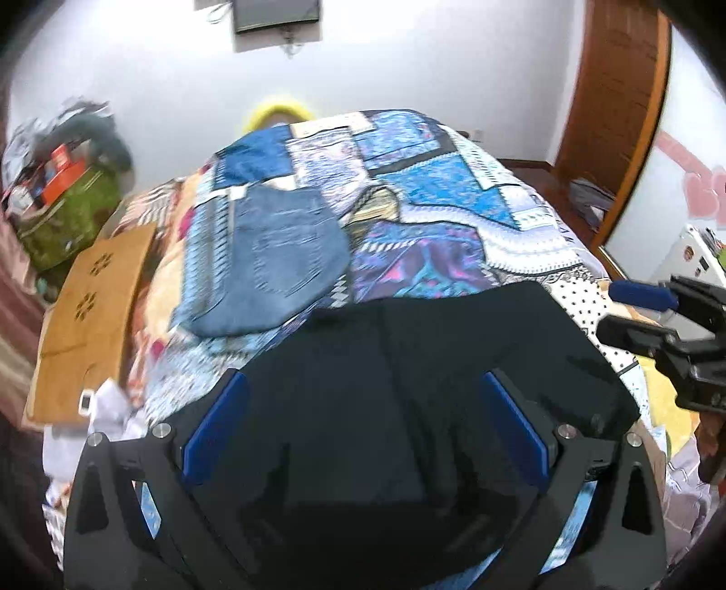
- From where this photo was taken, how far away is the patchwork bedspread at pixel (435, 199)?
(A) 1.860 m
(B) 0.427 m
(C) 0.891 m
(D) 0.204 m
- (B) 0.427 m
- Depth estimate for pixel (283, 354), please.
(A) 0.123 m
(B) 0.176 m
(C) 0.253 m
- (C) 0.253 m
- Give the depth of pixel (565, 398) relative to the camera.
(A) 0.113 m
(B) 0.177 m
(C) 0.279 m
(D) 0.072 m
- (B) 0.177 m
- Tell me if pixel (399, 208) is nearer to the camera than 0.2 m.
(A) Yes
(B) No
- (B) No
- I need to know which is nearer the camera, pixel (337, 145) or pixel (188, 100).
(A) pixel (337, 145)
(B) pixel (188, 100)
- (A) pixel (337, 145)
- I want to know how far pixel (326, 494) is from the camera.
(A) 0.454 m
(B) 0.262 m
(C) 0.151 m
- (C) 0.151 m
